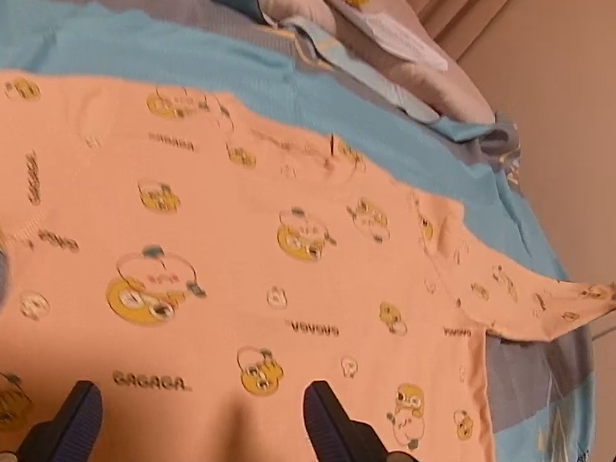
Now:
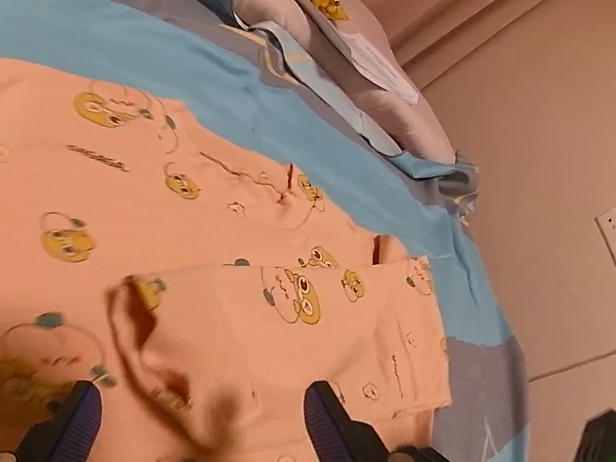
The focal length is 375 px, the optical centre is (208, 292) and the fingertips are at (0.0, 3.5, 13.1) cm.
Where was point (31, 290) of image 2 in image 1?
[137, 232]
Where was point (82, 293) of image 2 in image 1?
[175, 233]
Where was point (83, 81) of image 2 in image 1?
[150, 86]
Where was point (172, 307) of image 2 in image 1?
[245, 239]
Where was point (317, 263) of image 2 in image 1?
[364, 212]
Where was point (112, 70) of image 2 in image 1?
[170, 76]
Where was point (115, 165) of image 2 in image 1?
[187, 147]
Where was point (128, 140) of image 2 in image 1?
[193, 128]
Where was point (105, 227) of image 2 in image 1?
[185, 190]
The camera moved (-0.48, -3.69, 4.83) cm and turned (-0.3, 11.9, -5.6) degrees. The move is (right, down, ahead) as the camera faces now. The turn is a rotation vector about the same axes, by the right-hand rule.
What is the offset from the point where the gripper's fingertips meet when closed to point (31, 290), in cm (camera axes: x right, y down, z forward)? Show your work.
Same point in image 1: (137, 232)
Lens distortion: noticeable, but triangulation still works here
Without the rotation = (137, 232) rotated by (0.3, -11.9, 5.6) degrees = (59, 215)
Parallax in y = 215 − 290 = -75 px
Pixels from centre = 215 − 292 = -77 px
Depth = (focal length × move down − pixels from centre × move ahead) ÷ parallax = (375 × (-3.69) − (-77) × 4.83) ÷ (-75) = (-1383.75 − (-371.91)) ÷ (-75) = -1011.84 ÷ (-75) = 13.5 cm
Right of the camera ≈ -6.9 cm
Down from the camera ≈ -0.1 cm
From the fingertips = (right, down, depth) − fingertips = (-6.9, -0.1, 13.5) − (0.0, 3.5, 13.1) = (-6.9, -3.6, 0.4) cm
Would closing now pinch that exact spot? no
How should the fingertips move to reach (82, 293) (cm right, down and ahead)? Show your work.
Same point in image 1: (175, 233)
Lens distortion: small
Without the rotation = (175, 233) rotated by (0.3, -11.9, 5.6) degrees = (100, 222)
Parallax in y = 222 − 293 = -71 px
Pixels from centre = 222 − 292 = -70 px
Depth = (focal length × move down − pixels from centre × move ahead) ÷ parallax = (375 × (-3.69) − (-70) × 4.83) ÷ (-71) = (-1383.75 − (-338.1)) ÷ (-71) = -1045.65 ÷ (-71) = 14.7 cm
Right of the camera ≈ -5.1 cm
Down from the camera ≈ 0.1 cm
From the fingertips = (right, down, depth) − fingertips = (-5.1, 0.1, 14.7) − (0.0, 3.5, 13.1) = (-5.1, -3.4, 1.6) cm
Would closing now pinch that exact spot? no
